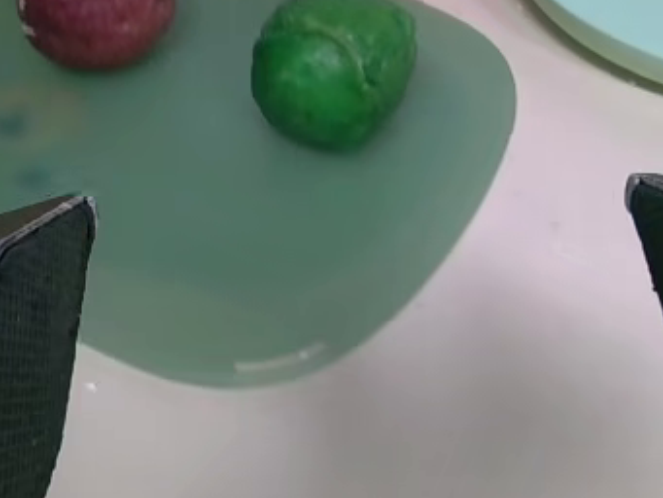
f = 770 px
Point column 205, row 251 is at a depth of 239mm.
Point column 323, row 316 is at a depth of 226mm.
Point column 72, row 257 is at a depth of 88mm.
Point column 193, row 8 is at a depth of 318mm.
Point column 494, row 146 is at a depth of 274mm.
